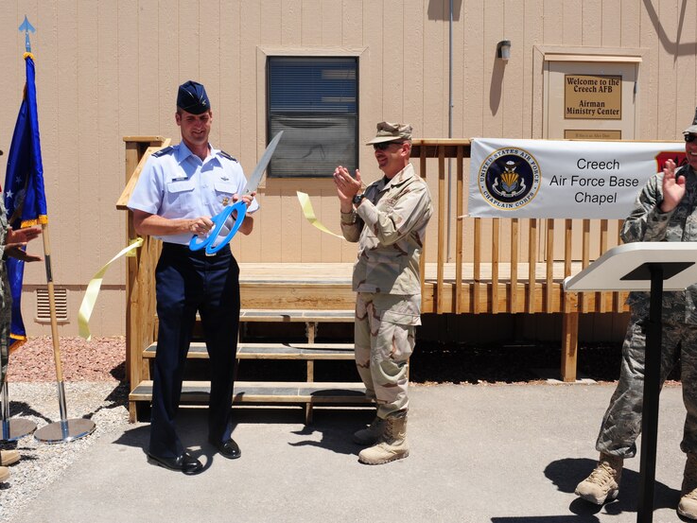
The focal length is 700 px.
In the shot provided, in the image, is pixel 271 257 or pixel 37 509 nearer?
pixel 37 509

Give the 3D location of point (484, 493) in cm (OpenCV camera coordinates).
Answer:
(69, 117, 354)

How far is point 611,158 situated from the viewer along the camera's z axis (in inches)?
218

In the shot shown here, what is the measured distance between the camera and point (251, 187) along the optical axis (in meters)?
3.82

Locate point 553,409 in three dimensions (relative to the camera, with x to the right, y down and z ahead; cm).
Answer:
(146, 105, 503)

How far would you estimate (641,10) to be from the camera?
7.10 m

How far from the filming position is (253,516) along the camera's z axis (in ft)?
10.6

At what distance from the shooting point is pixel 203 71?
6.76 m

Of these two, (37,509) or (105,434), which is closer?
(37,509)

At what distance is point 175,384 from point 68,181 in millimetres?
3729

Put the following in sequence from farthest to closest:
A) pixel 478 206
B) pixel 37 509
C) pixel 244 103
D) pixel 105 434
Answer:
1. pixel 244 103
2. pixel 478 206
3. pixel 105 434
4. pixel 37 509

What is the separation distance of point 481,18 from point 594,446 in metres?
4.42

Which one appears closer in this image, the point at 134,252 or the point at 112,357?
the point at 134,252

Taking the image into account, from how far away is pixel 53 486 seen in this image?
3516 millimetres

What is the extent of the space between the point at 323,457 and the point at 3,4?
18.0ft

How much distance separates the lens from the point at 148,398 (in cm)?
441

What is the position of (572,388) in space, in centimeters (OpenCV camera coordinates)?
(179, 101, 563)

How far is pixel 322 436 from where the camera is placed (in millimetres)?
4364

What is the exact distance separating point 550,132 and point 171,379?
15.9ft

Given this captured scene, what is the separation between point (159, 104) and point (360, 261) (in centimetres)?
367

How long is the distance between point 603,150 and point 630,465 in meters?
2.58

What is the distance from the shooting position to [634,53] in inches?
280

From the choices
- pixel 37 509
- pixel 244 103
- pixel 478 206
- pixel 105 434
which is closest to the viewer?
pixel 37 509
